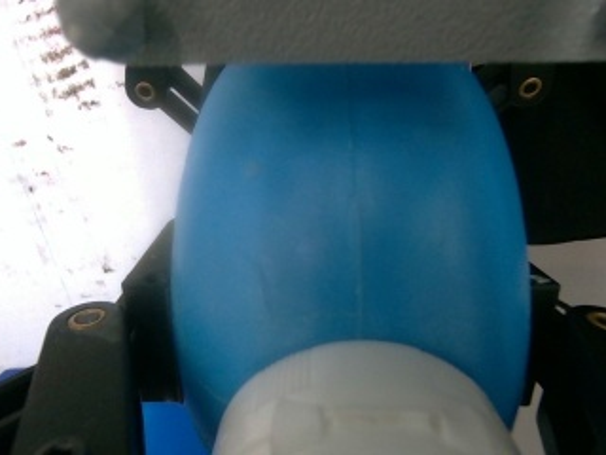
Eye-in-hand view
Which sits closer to the camera, pixel (x=67, y=114) or pixel (x=101, y=347), in this frame?
pixel (x=101, y=347)
I'd like the distance from the camera to pixel (x=480, y=380). Give it in centimeters. Round it. Leave out the unit.
7
What depth does the camera see pixel (x=372, y=281) at in centimeters? Round it. Leave out the unit.
7
Which is at less depth: pixel (x=582, y=319) or pixel (x=4, y=76)?
pixel (x=582, y=319)
What is the depth value of pixel (x=131, y=114) in centimeters? Round it. Leave out the unit.
25
Checking: how far is pixel (x=131, y=114) from pixel (x=372, y=281) in centimeters? Round it. Leave out the unit.
24
Could you work out the distance between pixel (x=4, y=76) and pixel (x=582, y=319) in centimeters? Round it. Leave out the unit.
32
